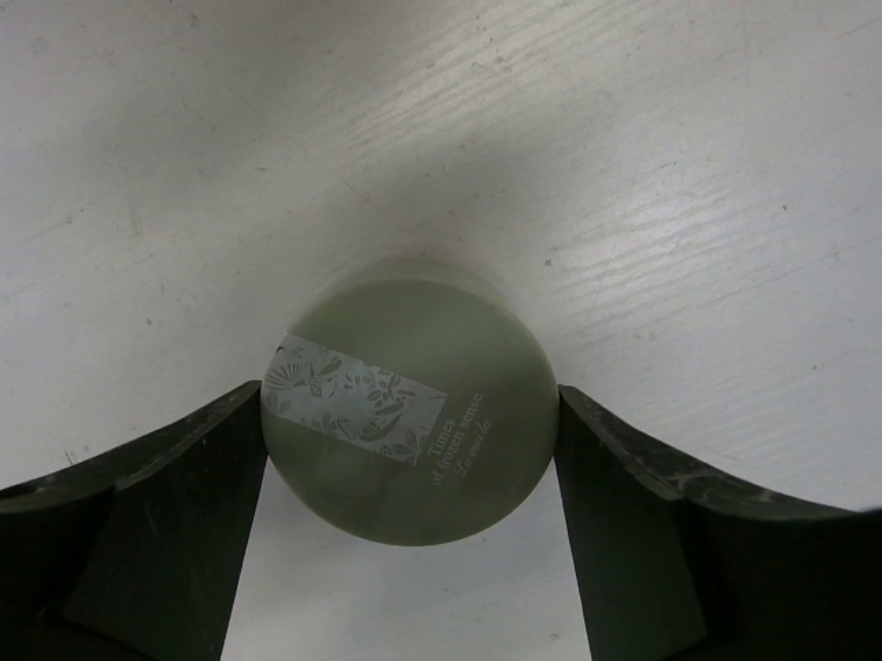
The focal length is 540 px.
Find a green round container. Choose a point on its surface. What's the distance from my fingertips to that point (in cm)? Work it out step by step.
Where the fingertips would meet: pixel (411, 396), depth ≈ 14.9 cm
Green round container: pixel (412, 344), depth ≈ 12.8 cm
Forward = object depth - fingertip depth = 12.8 - 14.9 = -2.1 cm
Right of the fingertips ≈ 0.1 cm
Down from the fingertips ≈ -1.5 cm
Total distance = √(forward² + right² + down²) = √((-2.1)² + 0.1² + (-1.5)²) = 2.6 cm
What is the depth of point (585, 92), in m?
0.138
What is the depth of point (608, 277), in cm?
15.3
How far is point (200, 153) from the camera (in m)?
0.145
